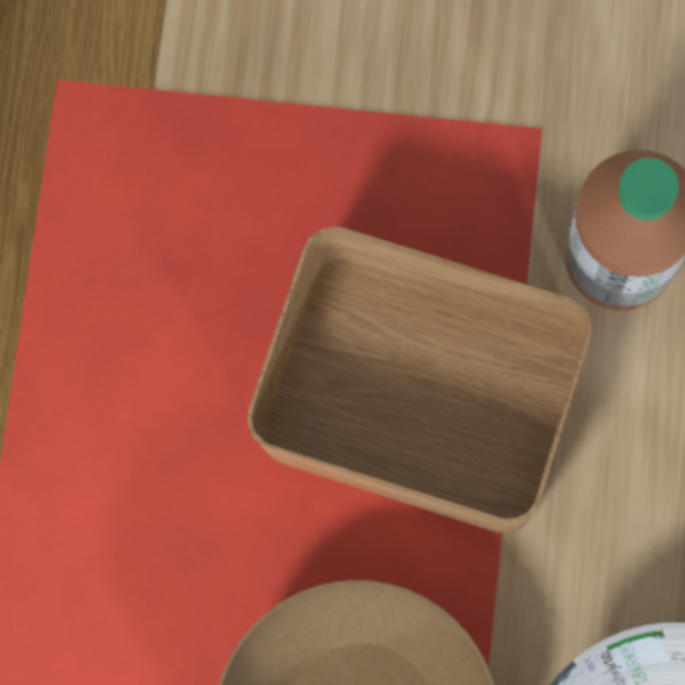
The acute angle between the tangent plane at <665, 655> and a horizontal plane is 59°.
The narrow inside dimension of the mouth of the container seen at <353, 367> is 12.6 centimeters.
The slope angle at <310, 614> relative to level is 55°.
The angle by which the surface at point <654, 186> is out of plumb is 90°.
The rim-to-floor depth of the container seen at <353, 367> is 6.8 centimeters.
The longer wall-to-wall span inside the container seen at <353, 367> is 16.3 centimeters.
